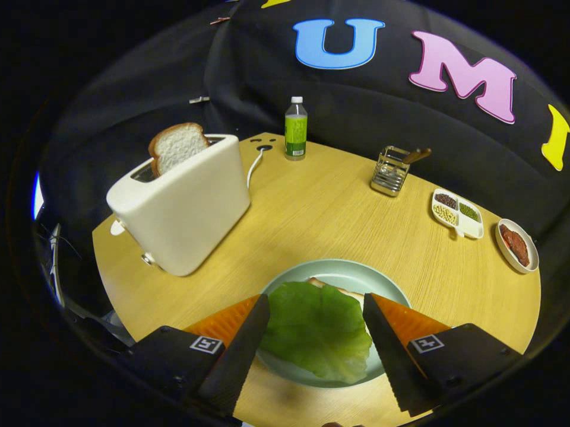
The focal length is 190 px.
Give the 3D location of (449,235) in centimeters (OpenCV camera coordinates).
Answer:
(34.2, 5.0, 29.8)

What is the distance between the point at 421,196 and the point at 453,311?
34.3 cm

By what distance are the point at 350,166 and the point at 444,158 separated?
0.31 metres

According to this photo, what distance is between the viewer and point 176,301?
0.23 m

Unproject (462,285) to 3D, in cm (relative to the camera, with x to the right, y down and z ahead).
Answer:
(29.8, 14.4, 20.7)

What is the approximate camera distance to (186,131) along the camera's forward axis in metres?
0.23

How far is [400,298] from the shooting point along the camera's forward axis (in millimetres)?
194

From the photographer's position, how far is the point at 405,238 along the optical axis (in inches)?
12.07

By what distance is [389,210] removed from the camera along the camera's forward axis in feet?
1.21

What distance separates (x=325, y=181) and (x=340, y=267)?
0.28m

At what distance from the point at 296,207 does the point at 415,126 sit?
1.503ft

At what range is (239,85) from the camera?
0.70 metres

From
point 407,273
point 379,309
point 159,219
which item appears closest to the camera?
point 379,309

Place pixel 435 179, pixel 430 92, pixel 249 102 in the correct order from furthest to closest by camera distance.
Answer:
1. pixel 249 102
2. pixel 435 179
3. pixel 430 92

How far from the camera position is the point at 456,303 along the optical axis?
7.33 inches

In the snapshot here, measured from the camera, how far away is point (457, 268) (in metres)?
0.23

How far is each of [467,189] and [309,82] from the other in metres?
0.69

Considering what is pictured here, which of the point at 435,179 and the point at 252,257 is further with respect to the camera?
the point at 435,179

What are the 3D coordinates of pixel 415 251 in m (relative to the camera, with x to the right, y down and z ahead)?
(0.227, 0.077, 0.279)

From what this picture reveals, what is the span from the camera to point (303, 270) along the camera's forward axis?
24.2cm

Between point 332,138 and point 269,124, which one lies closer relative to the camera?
point 332,138

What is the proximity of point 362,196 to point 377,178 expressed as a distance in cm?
6.5

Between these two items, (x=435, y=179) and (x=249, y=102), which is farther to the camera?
(x=249, y=102)
